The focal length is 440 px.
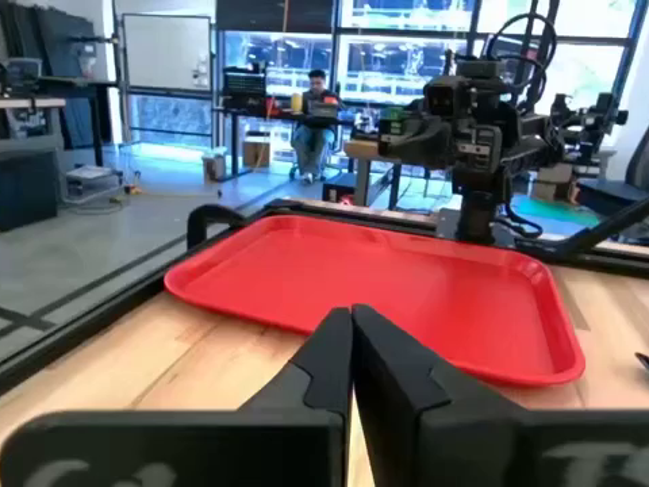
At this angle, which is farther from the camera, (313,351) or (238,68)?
(238,68)

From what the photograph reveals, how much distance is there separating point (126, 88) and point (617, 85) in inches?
192.23

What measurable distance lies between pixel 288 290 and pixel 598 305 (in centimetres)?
41.5

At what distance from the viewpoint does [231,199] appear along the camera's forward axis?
3.964 meters

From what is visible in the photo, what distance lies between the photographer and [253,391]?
0.383m

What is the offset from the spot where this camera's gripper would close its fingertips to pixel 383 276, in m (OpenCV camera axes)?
(0.076, 0.026, 0.511)

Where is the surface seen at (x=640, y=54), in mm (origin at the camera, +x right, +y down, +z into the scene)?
(2550, -1527, 3620)

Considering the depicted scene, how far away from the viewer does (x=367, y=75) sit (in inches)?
170.35

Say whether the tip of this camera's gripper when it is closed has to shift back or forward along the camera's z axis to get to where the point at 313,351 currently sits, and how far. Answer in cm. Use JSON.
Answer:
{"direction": "back", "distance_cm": 3.2}

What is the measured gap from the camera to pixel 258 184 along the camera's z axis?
14.949ft

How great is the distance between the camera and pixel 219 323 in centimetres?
47.8

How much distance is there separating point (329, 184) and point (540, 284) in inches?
93.04

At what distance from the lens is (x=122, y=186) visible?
164.61 inches

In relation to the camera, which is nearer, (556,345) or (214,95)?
(556,345)

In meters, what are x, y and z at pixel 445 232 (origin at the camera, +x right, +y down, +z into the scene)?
(0.210, -0.020, 0.772)

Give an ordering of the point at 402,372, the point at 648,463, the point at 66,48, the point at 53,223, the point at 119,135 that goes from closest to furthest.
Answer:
1. the point at 648,463
2. the point at 402,372
3. the point at 53,223
4. the point at 66,48
5. the point at 119,135

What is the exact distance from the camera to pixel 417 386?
65 mm

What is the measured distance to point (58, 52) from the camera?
3.946m

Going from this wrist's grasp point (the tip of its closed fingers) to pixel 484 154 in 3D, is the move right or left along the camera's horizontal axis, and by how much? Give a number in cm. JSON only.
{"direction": "right", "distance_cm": 19.0}

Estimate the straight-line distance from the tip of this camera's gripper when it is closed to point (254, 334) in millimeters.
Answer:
372

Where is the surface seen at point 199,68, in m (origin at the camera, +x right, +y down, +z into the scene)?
(-1.370, -1.911, 4.734)

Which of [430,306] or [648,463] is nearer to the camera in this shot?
[648,463]

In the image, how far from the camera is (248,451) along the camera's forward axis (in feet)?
0.117

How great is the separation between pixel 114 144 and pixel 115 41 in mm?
1088

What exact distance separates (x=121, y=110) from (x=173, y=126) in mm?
598

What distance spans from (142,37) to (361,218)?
16.253 feet

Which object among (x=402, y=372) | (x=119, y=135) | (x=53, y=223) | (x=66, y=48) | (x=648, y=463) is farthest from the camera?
(x=119, y=135)
